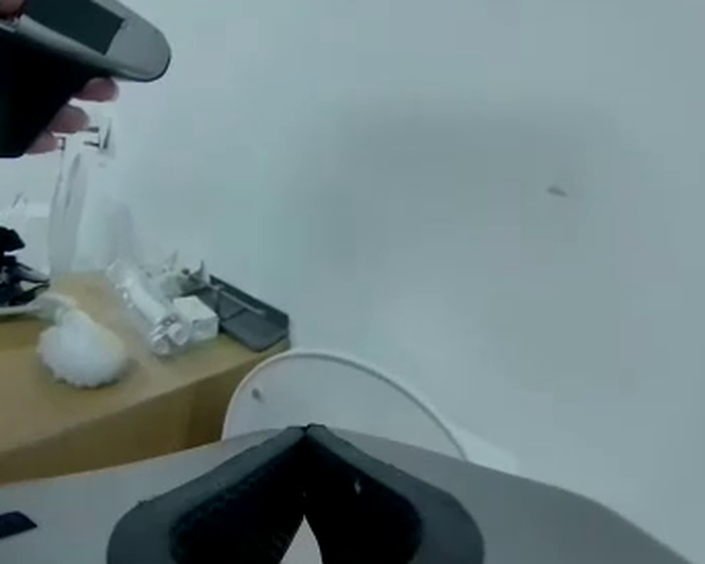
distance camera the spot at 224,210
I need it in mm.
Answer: Around 690 millimetres.
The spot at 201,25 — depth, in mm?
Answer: Around 688 millimetres.
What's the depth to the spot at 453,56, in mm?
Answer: Around 408 millimetres.
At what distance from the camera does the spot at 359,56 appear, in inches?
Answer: Around 18.9 inches.
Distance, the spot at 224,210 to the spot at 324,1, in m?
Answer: Around 0.514 metres.
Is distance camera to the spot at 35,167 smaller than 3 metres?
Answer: Yes.
